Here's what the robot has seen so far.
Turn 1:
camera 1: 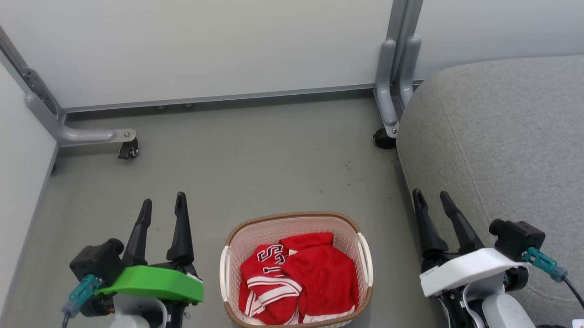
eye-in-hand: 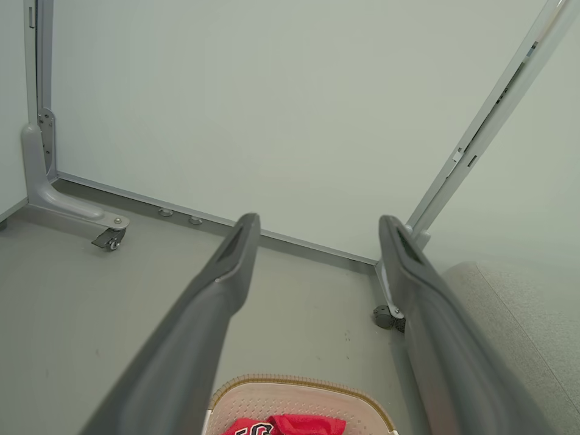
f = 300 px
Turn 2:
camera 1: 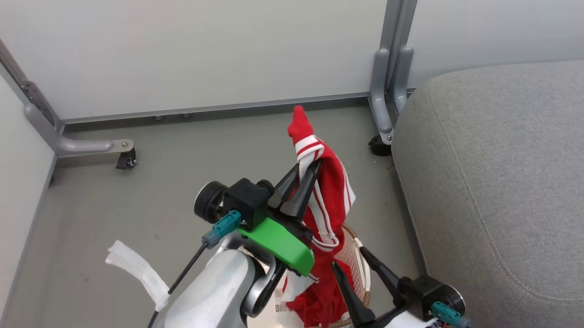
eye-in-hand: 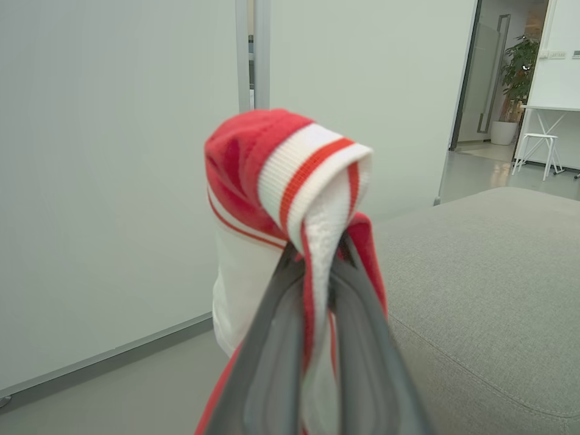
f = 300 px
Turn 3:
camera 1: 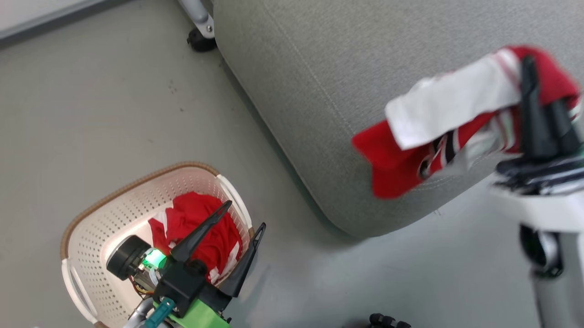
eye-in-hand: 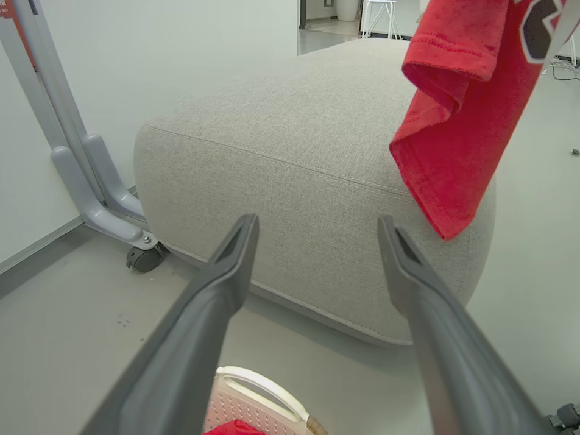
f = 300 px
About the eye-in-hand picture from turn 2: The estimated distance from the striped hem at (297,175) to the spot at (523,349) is 489 mm.
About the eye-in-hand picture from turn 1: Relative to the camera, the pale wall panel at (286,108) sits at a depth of 698 mm.
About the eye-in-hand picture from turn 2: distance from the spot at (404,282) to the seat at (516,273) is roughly 224 mm
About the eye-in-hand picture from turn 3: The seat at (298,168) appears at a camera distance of 368 mm.
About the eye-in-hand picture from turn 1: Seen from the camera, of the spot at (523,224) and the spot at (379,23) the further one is the spot at (523,224).
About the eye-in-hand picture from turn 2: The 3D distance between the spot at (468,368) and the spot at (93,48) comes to 806 mm.
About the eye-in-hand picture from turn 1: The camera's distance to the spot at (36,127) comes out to 608 mm.
